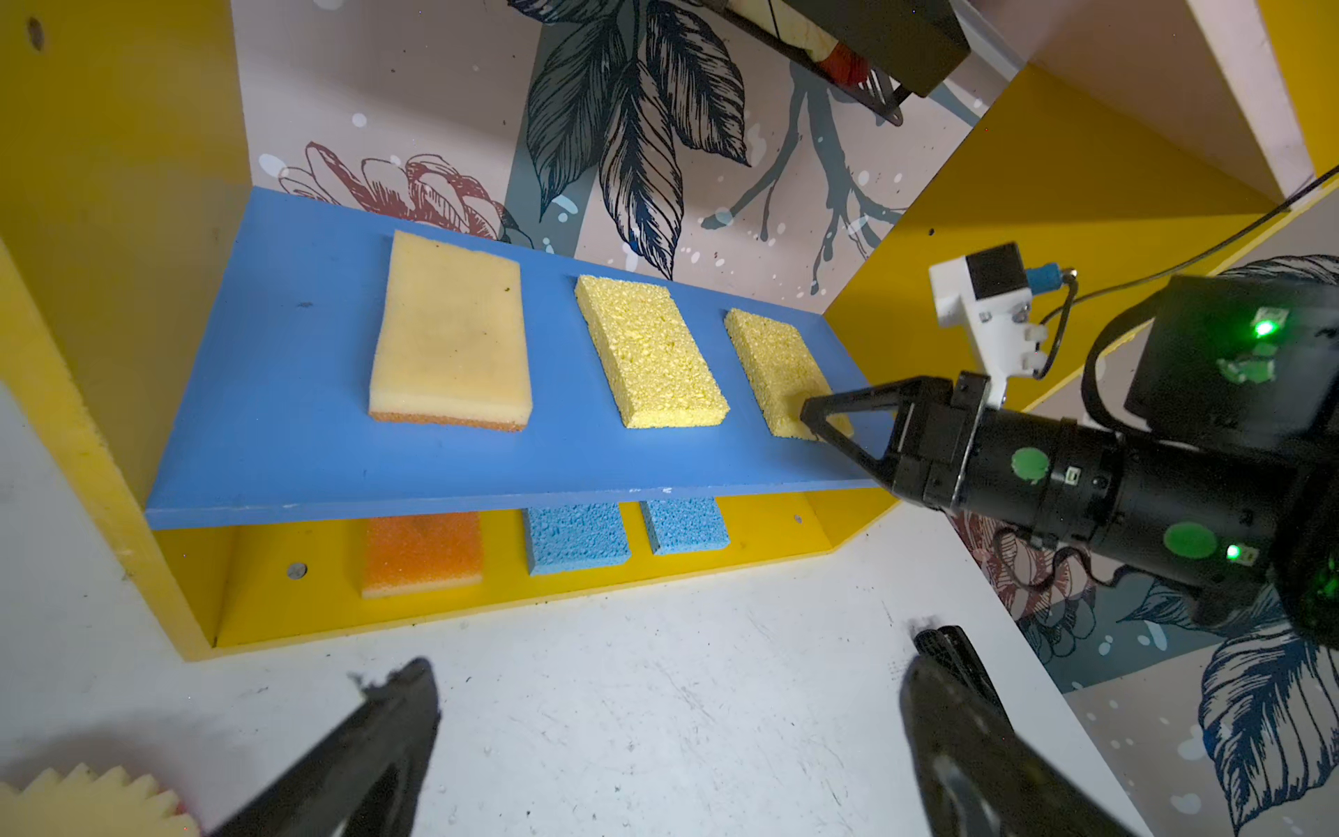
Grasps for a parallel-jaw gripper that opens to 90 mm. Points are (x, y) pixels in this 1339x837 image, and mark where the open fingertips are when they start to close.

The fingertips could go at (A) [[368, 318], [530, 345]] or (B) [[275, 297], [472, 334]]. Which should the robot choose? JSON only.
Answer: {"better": "A", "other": "finger_hits_object"}

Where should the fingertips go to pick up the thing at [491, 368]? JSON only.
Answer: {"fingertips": [[361, 321], [536, 350]]}

